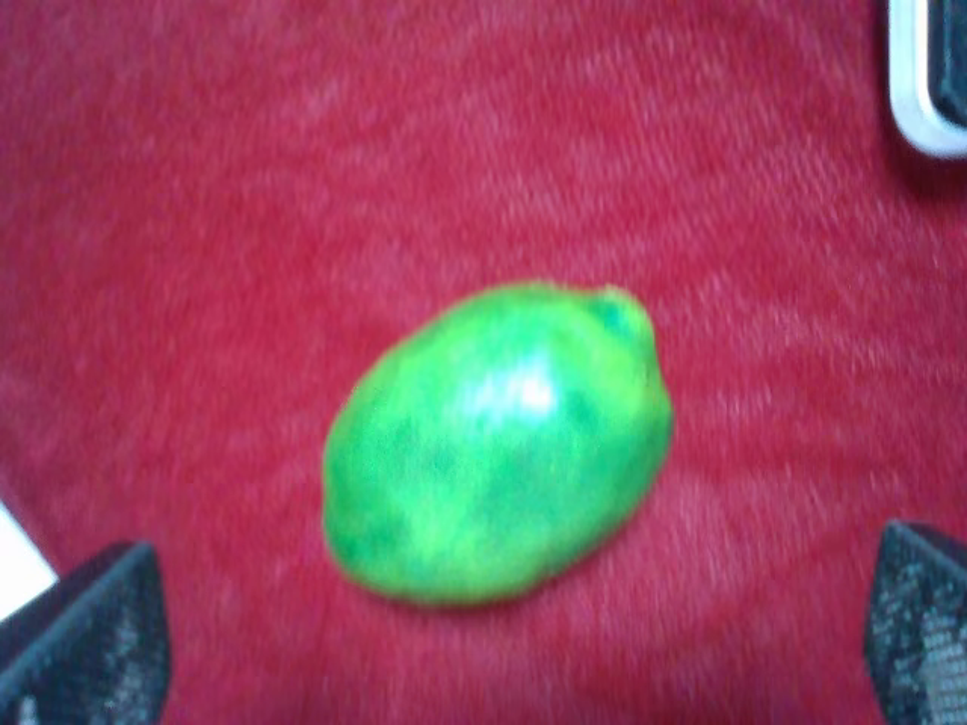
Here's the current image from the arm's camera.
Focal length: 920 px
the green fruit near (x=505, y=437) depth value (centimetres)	17.8
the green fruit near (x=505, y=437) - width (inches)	2.3
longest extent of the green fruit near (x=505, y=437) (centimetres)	8.4
